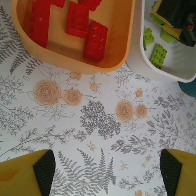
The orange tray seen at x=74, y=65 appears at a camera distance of 0.22 m.
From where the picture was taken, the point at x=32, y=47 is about 0.19 m away.
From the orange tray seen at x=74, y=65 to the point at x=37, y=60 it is 0.07 m.
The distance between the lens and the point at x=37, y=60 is 0.25 m.
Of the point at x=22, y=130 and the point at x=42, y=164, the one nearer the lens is the point at x=42, y=164.
